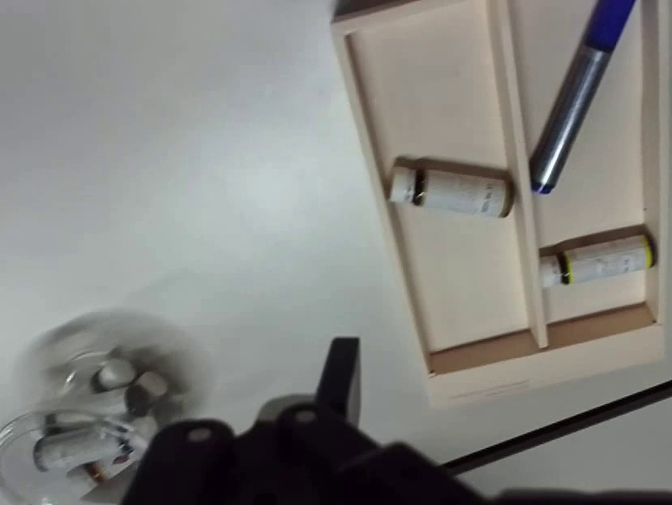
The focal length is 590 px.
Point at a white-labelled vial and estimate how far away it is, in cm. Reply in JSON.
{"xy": [607, 259], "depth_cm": 40.9}
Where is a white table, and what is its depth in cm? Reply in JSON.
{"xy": [229, 161], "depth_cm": 38.1}
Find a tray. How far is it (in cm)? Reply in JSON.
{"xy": [550, 361], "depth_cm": 45.2}
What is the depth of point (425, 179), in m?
0.37
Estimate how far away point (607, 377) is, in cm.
49.5
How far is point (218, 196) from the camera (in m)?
0.39
